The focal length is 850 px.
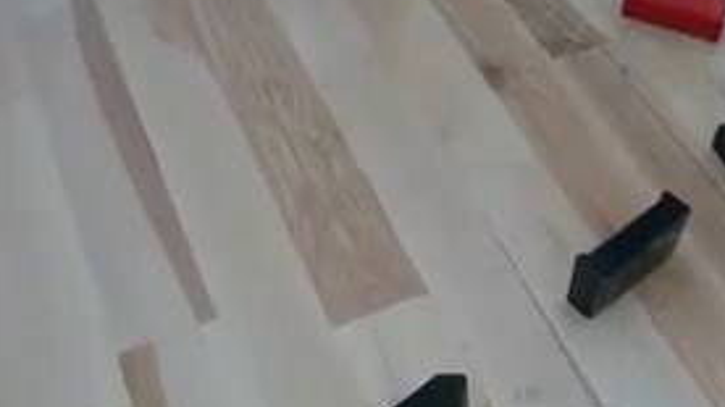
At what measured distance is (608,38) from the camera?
0.501 m

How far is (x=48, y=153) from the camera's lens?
0.464 m

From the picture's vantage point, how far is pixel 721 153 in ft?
1.429

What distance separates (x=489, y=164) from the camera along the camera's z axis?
445 millimetres

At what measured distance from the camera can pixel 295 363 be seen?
1.242ft

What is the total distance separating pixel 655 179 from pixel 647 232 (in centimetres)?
7.1

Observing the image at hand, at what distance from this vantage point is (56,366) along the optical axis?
1.269 ft

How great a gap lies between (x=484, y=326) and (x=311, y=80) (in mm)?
182

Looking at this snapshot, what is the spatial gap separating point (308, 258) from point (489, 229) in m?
0.088

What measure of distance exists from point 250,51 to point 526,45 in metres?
0.157

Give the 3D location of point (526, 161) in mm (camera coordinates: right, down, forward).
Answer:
(87, -22, 443)

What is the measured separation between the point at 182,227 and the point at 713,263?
0.845 feet

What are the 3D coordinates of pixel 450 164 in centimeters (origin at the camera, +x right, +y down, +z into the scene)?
(4.7, -2.0, 44.6)

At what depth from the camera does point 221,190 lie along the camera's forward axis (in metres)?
0.443

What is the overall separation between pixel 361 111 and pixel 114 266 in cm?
14.8

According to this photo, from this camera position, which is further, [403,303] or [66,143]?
[66,143]

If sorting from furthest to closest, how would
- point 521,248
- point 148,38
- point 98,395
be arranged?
point 148,38 → point 521,248 → point 98,395

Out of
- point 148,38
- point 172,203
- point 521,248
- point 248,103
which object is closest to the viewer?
point 521,248

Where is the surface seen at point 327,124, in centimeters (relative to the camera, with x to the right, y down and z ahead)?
(-1.6, -4.1, 46.8)

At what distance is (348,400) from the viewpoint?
36.6 centimetres

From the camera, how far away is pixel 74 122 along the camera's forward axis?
47.8 cm

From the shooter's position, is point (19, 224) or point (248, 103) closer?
point (19, 224)

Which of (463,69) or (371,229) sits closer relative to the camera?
(371,229)
